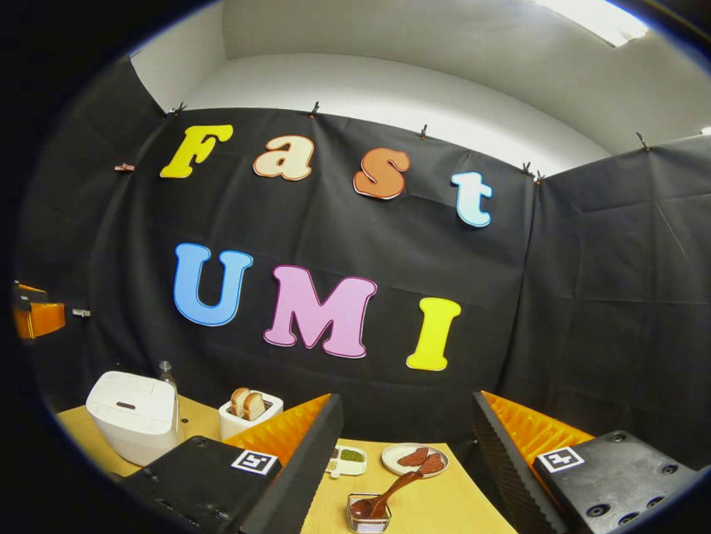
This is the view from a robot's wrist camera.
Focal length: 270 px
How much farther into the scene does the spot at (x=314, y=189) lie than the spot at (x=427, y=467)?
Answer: 437 millimeters
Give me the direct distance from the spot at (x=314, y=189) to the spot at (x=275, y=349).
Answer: 667 millimeters
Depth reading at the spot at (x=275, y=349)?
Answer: 871 millimeters
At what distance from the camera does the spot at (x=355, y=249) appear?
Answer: 939 millimeters
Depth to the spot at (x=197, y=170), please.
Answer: 890 millimeters
